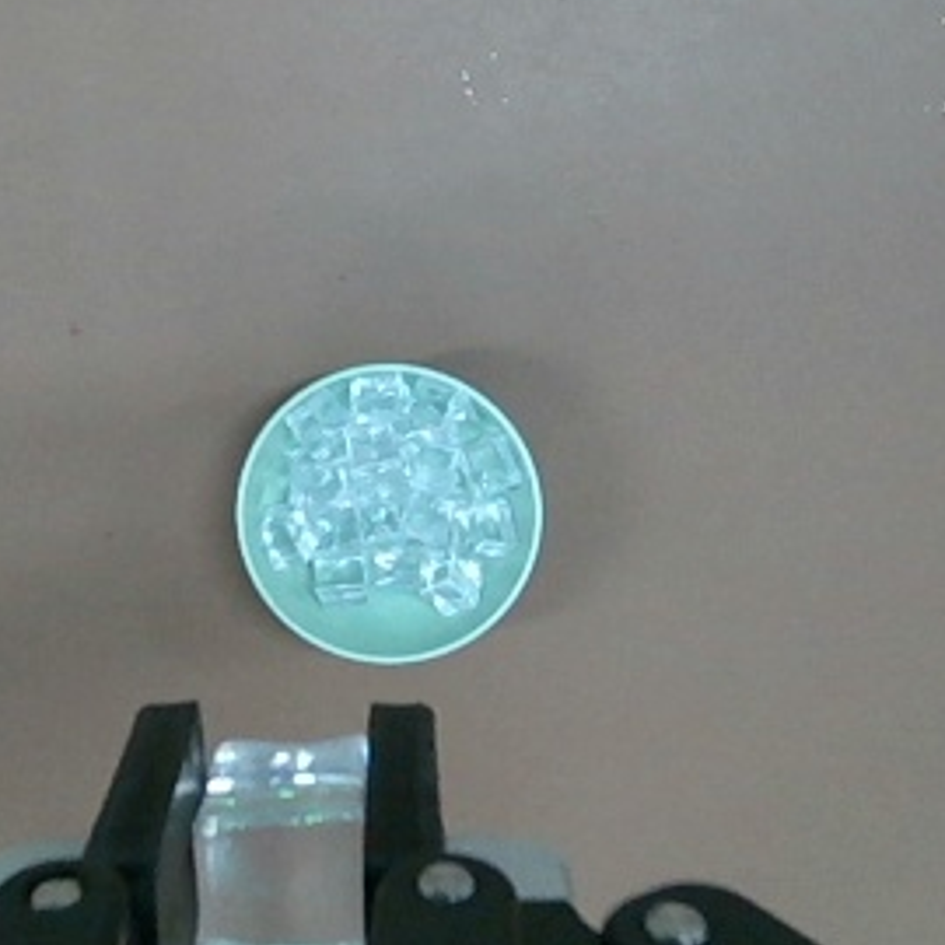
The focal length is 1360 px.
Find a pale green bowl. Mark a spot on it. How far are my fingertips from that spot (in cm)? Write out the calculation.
Where the fingertips would meet: at (282, 778), depth ≈ 16.4 cm
Pale green bowl: at (383, 631), depth ≈ 61.2 cm
Forward = object depth − fingertip depth = 61.2 − 16.4 = 44.8 cm
Right of the fingertips ≈ 1.6 cm
Down from the fingertips ≈ 9.7 cm
Straight-line distance = √(forward² + right² + down²) = √(44.8² + 1.6² + 9.7²) = 45.9 cm
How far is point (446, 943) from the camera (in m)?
0.108
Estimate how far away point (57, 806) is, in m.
0.663
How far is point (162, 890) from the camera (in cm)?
12.9
